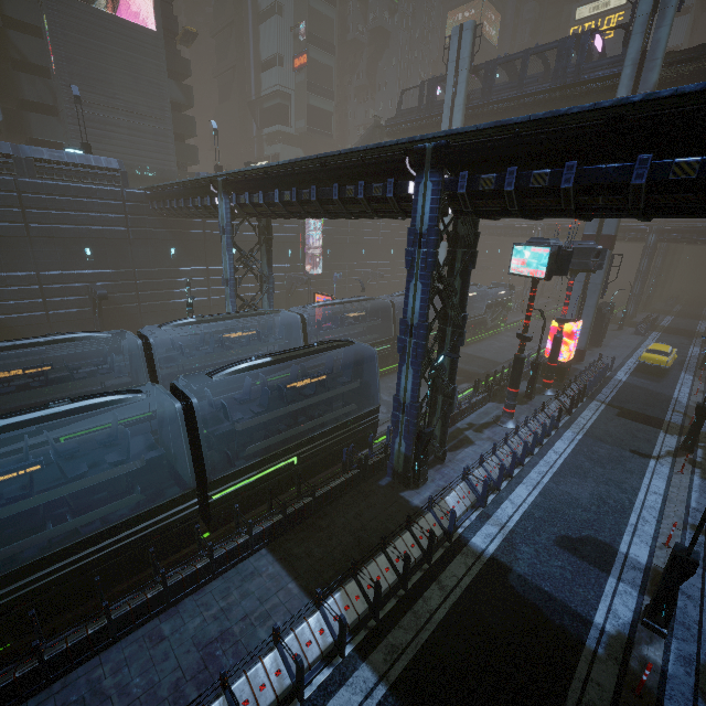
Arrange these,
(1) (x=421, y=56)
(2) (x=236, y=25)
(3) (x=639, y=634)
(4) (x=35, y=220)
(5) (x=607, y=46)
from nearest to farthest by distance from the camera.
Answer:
(3) (x=639, y=634)
(4) (x=35, y=220)
(2) (x=236, y=25)
(1) (x=421, y=56)
(5) (x=607, y=46)

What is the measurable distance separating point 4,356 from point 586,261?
2829 cm

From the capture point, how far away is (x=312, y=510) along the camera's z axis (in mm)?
12320

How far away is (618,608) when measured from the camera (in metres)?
9.70

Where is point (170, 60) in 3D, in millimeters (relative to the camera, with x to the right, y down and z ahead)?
(-19831, -31813, 38344)

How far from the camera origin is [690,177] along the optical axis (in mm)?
6801

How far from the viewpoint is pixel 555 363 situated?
22.8 m

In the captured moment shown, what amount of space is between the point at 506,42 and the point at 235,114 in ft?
212

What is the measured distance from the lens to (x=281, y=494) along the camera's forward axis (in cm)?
1348

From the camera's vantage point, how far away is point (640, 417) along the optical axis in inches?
812

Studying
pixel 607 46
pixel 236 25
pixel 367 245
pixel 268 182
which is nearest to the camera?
pixel 268 182

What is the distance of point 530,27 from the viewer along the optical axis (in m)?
78.4

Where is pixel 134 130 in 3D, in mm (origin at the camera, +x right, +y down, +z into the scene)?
(-21905, -22236, 35312)

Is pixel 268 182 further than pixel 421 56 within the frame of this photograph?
No

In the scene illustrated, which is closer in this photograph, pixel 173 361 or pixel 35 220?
pixel 173 361

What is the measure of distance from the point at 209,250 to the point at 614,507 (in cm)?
3402

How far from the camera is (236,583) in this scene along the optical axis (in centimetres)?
992

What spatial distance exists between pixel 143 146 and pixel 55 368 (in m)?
32.0

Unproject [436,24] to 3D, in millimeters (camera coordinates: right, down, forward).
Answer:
(15705, -61882, 66562)

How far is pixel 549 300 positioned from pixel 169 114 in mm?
60560

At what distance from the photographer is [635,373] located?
2778 cm

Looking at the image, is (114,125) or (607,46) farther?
(607,46)

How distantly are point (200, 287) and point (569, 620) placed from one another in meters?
33.8
